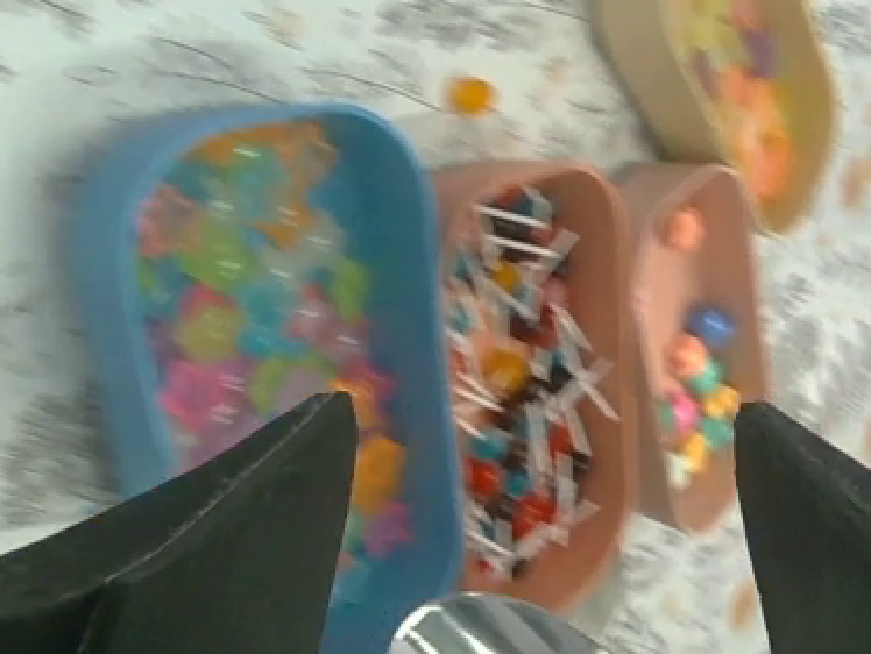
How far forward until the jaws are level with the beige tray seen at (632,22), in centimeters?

approximately 25.6 cm

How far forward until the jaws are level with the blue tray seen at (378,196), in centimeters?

approximately 14.1 cm

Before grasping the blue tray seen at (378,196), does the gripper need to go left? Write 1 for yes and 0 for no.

1

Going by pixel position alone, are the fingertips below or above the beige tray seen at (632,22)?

below

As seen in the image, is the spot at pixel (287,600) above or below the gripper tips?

below

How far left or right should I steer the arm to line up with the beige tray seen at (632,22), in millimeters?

34 mm to the right

